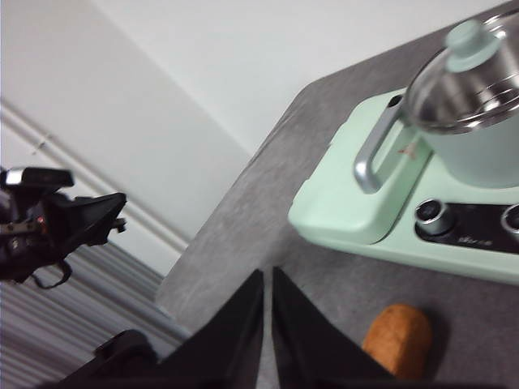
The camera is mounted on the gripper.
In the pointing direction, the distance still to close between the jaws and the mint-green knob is 24.2 cm.
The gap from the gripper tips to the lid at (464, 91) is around 33.7 cm.
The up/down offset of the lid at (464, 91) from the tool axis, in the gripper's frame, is 3.5 cm up.
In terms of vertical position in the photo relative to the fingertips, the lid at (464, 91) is further up.
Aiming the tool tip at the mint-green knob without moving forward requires 18.1 cm to the right and 7.7 cm up.
